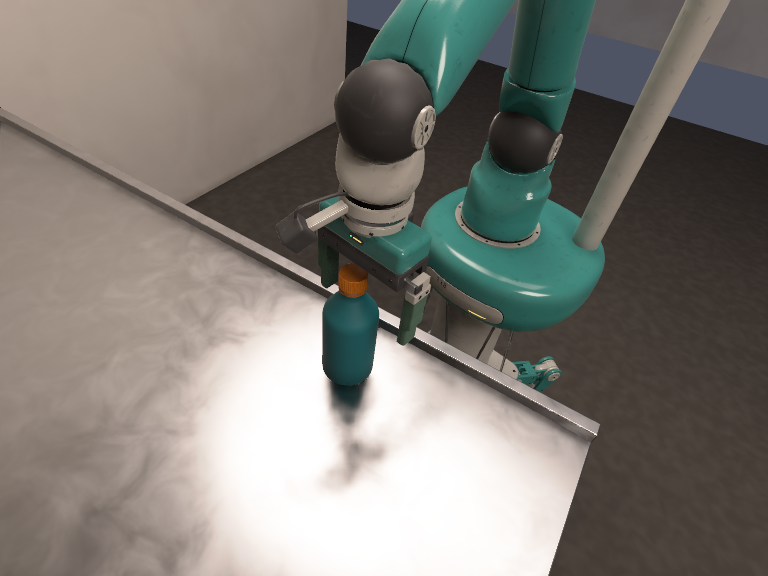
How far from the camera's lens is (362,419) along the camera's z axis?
0.57 metres

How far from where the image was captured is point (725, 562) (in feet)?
4.30

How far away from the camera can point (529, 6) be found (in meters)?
0.60

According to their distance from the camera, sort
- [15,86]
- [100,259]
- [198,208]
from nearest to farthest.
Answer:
[100,259] < [15,86] < [198,208]

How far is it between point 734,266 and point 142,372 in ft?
8.83

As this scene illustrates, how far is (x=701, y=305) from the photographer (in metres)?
2.08

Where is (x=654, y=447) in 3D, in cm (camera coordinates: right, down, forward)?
(90.4, 53.3, 155.1)

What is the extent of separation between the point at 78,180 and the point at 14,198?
0.10 m

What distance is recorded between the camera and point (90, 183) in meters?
0.86

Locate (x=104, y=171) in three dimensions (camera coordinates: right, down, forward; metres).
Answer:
(-0.521, -0.217, 0.866)

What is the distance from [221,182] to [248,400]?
2.06 meters

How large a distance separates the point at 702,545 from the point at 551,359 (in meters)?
0.66

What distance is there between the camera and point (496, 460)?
1.803 feet

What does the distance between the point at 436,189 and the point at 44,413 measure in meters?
2.25

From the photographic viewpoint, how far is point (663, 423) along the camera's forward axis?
162.2 cm

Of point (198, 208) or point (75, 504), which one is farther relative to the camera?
point (198, 208)

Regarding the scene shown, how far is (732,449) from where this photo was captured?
1.57 metres

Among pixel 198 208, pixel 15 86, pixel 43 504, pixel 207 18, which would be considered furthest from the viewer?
pixel 198 208

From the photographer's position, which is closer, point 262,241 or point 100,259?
point 100,259

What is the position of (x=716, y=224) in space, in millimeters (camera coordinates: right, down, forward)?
(1847, -353, 2579)

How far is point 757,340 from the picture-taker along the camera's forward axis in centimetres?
195.9

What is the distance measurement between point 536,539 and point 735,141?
4.03 m
